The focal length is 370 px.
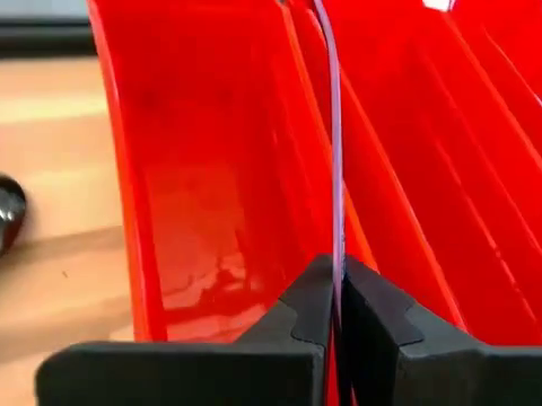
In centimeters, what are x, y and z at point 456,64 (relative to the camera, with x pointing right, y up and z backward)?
(12.4, 9.2, -23.6)

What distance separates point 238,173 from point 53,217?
0.117 metres

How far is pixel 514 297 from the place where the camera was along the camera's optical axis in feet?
0.691

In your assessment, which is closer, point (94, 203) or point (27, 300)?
point (27, 300)

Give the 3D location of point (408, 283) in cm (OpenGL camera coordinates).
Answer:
(6.1, -3.6, -15.9)

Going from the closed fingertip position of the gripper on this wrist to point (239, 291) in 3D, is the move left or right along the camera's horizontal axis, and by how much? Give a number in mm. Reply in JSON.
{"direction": "left", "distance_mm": 35}

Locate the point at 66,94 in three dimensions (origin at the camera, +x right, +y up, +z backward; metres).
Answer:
(-0.145, 0.077, -0.267)

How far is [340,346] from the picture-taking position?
0.083m

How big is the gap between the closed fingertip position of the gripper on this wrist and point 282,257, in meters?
0.130

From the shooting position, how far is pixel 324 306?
71 mm

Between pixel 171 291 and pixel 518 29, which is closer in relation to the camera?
pixel 171 291

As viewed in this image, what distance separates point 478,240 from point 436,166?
0.192ft

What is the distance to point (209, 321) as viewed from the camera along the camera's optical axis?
8.43 inches

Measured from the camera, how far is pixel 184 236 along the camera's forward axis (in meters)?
0.234

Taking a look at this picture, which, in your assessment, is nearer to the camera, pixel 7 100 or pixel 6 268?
pixel 6 268

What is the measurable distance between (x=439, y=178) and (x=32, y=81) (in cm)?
29.5

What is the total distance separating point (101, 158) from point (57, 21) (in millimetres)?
116

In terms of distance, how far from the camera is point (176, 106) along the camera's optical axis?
0.262 m

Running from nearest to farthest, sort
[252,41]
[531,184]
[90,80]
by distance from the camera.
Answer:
[531,184] → [252,41] → [90,80]

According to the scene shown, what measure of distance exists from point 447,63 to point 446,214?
10.3cm

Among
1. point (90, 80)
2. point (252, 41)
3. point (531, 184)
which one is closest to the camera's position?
point (531, 184)

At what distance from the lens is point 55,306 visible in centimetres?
20.8

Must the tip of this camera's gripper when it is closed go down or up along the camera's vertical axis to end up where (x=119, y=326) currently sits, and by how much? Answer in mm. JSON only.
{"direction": "down", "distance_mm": 50}

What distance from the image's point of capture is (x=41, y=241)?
0.220 m

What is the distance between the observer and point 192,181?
9.82 inches

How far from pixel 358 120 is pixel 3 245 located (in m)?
0.205

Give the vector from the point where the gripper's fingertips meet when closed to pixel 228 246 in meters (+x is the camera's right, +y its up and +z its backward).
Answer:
(-0.043, -0.008, -0.127)
